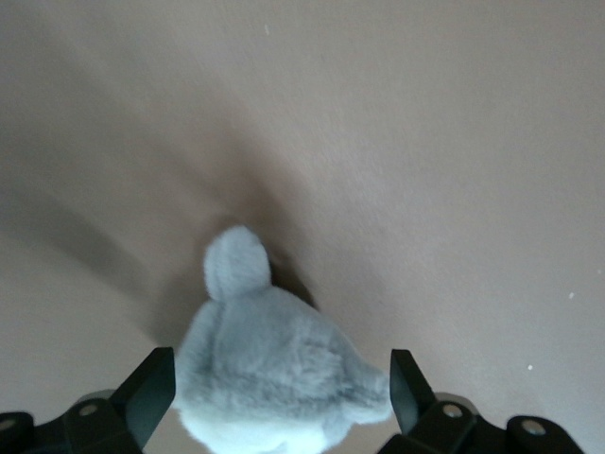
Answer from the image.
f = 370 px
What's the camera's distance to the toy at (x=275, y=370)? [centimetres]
14.8 centimetres
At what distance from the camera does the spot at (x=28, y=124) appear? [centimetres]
14.1 centimetres
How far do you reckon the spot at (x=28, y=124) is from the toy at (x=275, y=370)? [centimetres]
13.7 centimetres
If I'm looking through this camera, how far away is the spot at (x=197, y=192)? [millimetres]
167 millimetres
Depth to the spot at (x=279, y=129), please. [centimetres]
16.3 centimetres
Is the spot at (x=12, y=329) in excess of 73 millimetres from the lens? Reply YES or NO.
YES
